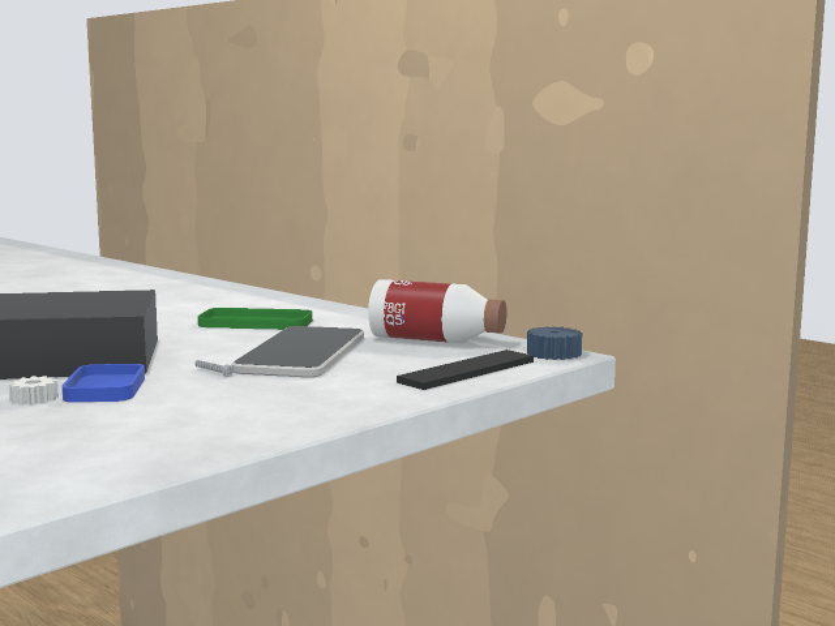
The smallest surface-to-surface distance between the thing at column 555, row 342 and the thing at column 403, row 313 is 2.7 centimeters.
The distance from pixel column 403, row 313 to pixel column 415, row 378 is 14.6 centimeters.
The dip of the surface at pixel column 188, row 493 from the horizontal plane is 90 degrees.
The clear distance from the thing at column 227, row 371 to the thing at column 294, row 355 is 0.4 centimeters.
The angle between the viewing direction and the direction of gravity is 79 degrees.
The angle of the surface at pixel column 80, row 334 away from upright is 0 degrees.
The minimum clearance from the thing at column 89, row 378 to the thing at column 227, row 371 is 4.4 centimeters.
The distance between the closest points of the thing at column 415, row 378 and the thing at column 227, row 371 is 13.1 centimeters.
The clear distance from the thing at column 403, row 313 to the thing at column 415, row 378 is 3.1 centimeters.
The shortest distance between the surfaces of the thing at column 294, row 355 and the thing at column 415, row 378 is 6.3 centimeters.
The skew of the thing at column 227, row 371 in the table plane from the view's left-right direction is 39 degrees.
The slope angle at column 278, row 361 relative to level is 2 degrees.
